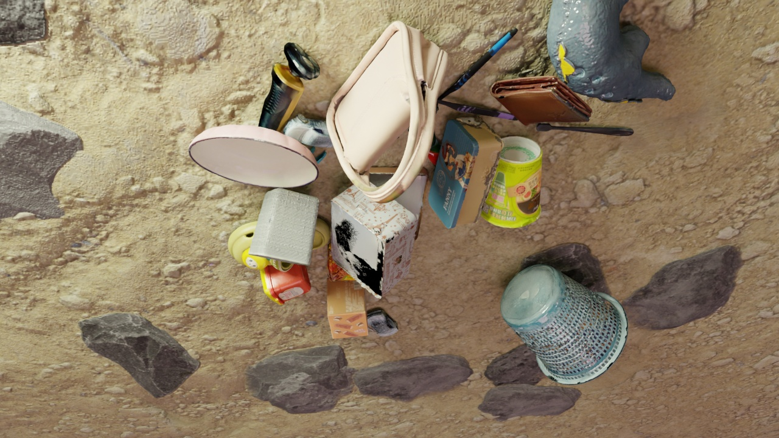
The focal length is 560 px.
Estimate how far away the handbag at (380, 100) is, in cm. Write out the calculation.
Edges: (445, 51), (349, 178)
Real size ≈ 21.0 cm
Size in pixels = √((445 − 349)² + (178 − 51)²) = 159 px
Depth = focal length × real size ÷ size in pixels = 560 × 21.0 ÷ 159 = 74.0 cm
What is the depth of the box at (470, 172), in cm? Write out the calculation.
Edges: (478, 117), (449, 228)
Real size ≈ 18.5 cm
Size in pixels = √((478 − 449)² + (228 − 117)²) = 115 px
Depth = focal length × real size ÷ size in pixels = 560 × 18.5 ÷ 115 = 90.1 cm
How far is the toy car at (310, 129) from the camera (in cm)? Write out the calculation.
Edges: (283, 130), (331, 142)
Real size ≈ 7.6 cm
Size in pixels = √((331 − 283)² + (142 − 130)²) = 49 px
Depth = focal length × real size ÷ size in pixels = 560 × 7.6 ÷ 49 = 86.9 cm
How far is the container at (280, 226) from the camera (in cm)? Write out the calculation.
Edges: (295, 191), (279, 261)
Real size ≈ 11.9 cm
Size in pixels = √((295 − 279)² + (261 − 191)²) = 72 px
Depth = focal length × real size ÷ size in pixels = 560 × 11.9 ÷ 72 = 92.6 cm
